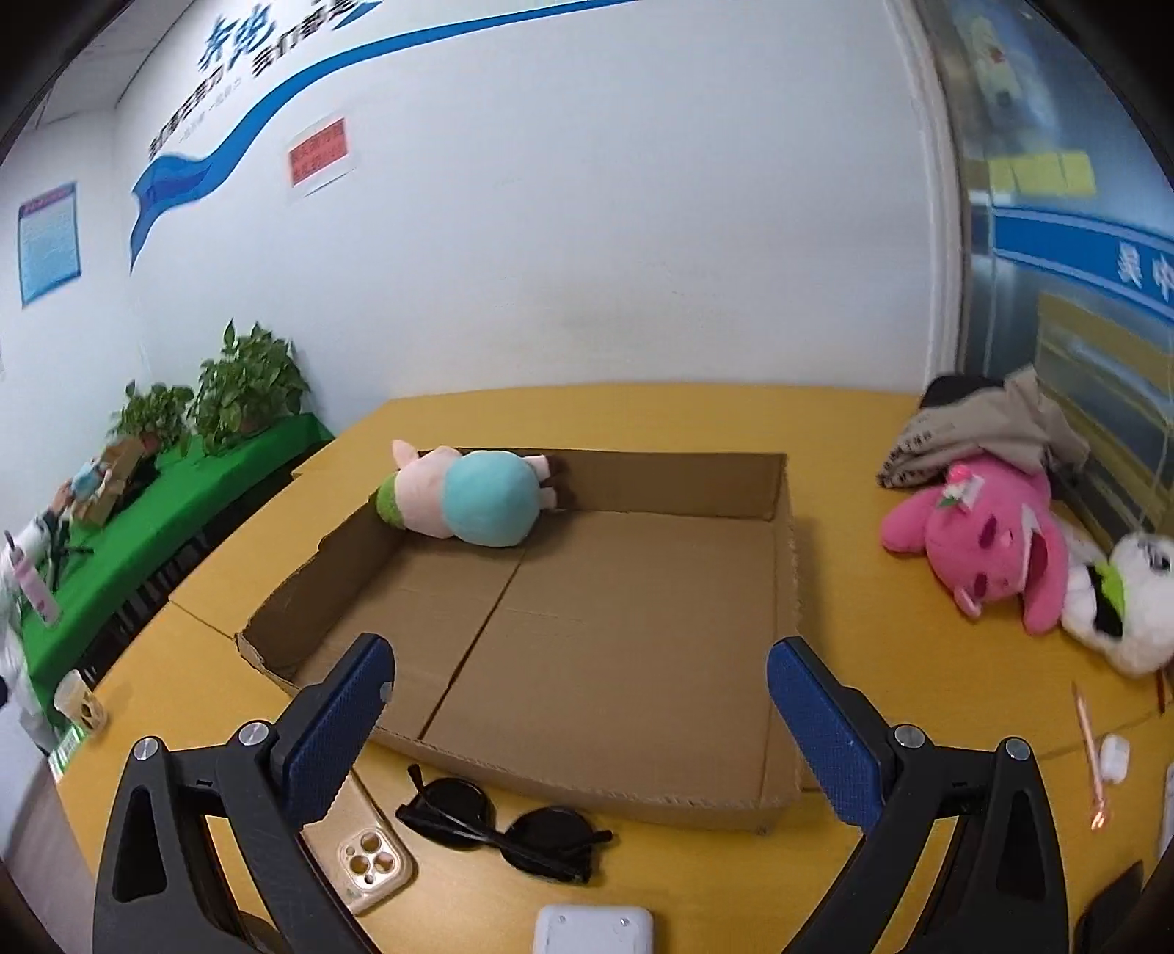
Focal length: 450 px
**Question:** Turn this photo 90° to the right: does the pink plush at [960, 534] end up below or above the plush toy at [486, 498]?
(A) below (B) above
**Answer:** A

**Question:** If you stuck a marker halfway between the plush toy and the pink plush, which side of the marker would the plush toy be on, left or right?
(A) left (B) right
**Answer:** A

